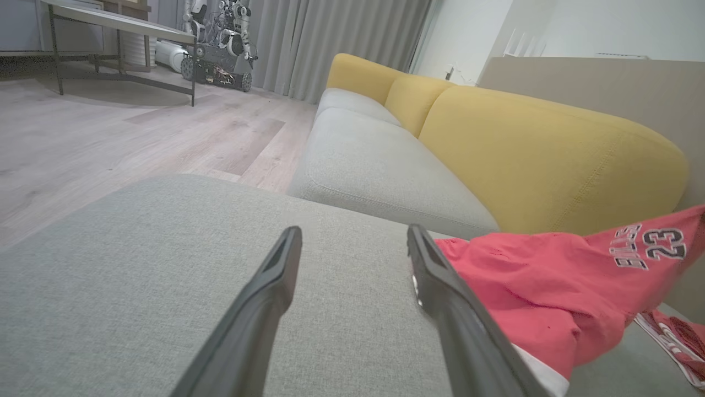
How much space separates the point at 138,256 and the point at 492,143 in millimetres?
994

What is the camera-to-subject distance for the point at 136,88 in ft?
6.331

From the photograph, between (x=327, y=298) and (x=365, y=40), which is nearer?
(x=327, y=298)

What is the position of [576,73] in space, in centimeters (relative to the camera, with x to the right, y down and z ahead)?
(88.8, -54.3, 102.5)

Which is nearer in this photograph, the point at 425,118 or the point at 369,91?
the point at 425,118

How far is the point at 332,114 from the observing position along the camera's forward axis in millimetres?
1283

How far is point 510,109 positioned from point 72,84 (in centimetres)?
249.8

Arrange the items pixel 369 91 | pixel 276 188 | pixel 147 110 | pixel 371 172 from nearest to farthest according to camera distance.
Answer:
1. pixel 371 172
2. pixel 276 188
3. pixel 147 110
4. pixel 369 91

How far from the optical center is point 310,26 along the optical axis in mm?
3153

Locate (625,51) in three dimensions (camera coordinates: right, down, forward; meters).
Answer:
(1.167, -0.681, 1.075)

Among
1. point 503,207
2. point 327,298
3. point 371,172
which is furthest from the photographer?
point 503,207

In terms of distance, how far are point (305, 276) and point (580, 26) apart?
1922 millimetres

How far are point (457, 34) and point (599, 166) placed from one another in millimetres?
2100

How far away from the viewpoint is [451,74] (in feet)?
6.914

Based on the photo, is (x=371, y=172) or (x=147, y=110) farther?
(x=147, y=110)

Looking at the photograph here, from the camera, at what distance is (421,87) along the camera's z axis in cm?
178.6

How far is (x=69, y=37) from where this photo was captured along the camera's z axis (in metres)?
1.663

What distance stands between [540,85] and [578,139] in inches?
30.56

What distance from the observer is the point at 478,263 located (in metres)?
0.317

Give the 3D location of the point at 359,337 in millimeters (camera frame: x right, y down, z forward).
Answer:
(6, 112, 237)

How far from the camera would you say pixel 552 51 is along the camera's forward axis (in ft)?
4.906

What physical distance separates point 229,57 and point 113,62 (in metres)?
1.054

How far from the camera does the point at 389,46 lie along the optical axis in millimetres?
3303
